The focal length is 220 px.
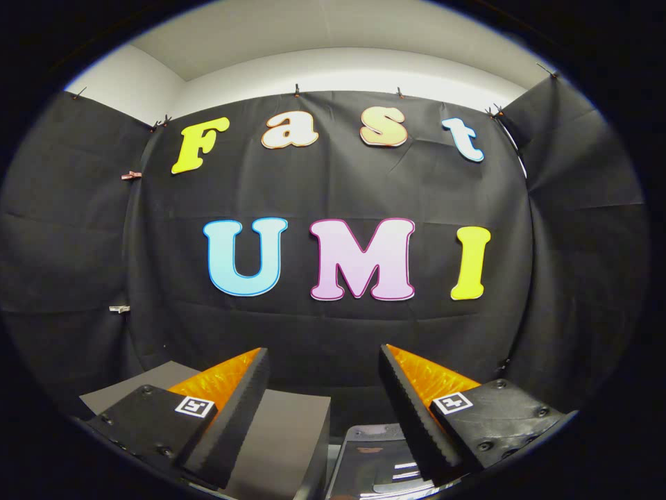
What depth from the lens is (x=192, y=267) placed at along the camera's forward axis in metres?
0.708

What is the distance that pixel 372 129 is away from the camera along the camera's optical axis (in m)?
0.708

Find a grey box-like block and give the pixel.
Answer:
(284,437)

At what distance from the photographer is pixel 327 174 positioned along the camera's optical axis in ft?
2.306

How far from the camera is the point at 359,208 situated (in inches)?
27.36

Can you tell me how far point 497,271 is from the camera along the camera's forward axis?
672mm

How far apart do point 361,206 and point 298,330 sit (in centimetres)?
50.6

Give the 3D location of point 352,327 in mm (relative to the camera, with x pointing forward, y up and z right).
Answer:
(681, -286, 65)

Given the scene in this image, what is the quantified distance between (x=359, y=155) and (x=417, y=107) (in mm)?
417

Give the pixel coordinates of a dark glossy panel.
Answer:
(379, 458)

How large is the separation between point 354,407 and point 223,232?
2.994 feet

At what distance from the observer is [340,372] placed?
2.211 ft

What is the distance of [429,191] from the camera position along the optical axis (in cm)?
69.1

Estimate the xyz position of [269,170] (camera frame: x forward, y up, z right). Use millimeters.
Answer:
(711, 318, -218)

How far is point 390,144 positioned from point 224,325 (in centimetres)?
96.1

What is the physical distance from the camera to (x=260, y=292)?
69.5 centimetres
